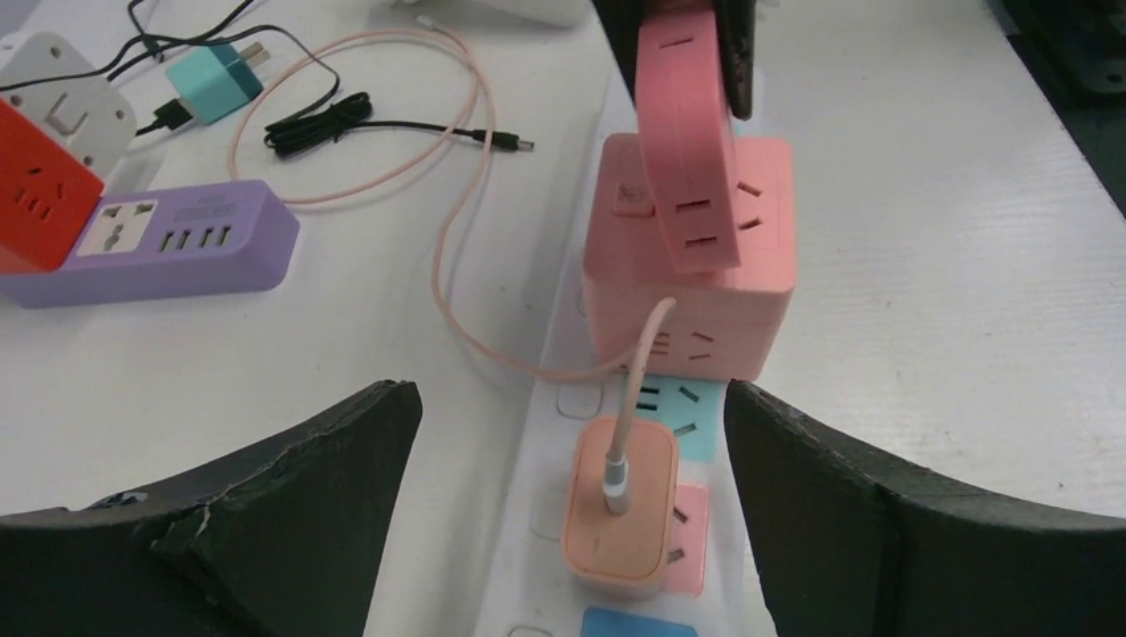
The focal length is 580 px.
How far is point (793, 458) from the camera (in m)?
0.103
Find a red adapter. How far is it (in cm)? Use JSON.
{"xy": [40, 193], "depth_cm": 27.3}
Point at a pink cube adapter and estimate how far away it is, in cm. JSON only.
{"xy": [744, 291], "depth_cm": 17.0}
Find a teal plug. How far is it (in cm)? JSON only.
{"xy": [211, 77], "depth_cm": 36.8}
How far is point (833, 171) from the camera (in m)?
0.313
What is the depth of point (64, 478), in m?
0.267
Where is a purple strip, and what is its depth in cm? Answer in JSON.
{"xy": [173, 239], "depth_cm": 28.6}
